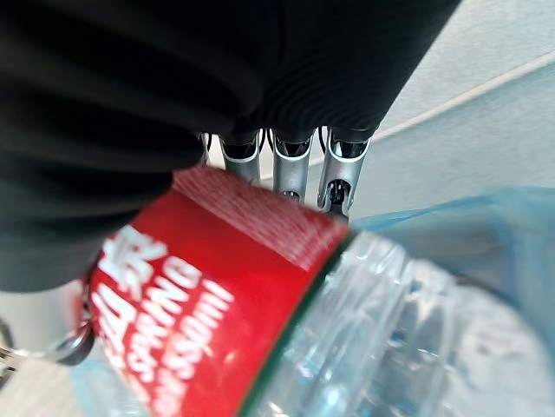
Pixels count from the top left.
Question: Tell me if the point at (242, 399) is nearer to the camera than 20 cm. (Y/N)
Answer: Y

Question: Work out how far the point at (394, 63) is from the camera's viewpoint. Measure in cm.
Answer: That's 6.0 cm.

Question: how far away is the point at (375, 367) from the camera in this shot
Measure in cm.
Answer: About 6.8 cm.

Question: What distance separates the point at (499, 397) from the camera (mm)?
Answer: Close to 67 mm.

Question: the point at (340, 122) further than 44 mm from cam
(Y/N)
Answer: Y

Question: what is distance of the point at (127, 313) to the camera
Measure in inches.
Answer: 2.8 in or so.

